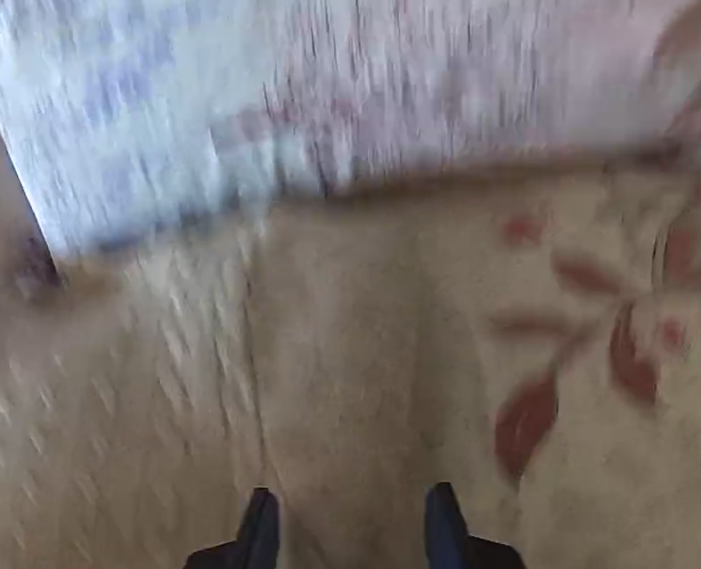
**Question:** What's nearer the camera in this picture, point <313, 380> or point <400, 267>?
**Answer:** point <313, 380>

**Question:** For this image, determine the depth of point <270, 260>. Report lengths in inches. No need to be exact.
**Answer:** 9 in

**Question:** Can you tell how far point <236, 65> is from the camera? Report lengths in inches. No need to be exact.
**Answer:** 7 in

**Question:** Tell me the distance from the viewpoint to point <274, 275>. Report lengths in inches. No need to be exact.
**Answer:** 8 in

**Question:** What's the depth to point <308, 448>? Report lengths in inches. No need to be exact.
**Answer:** 6 in

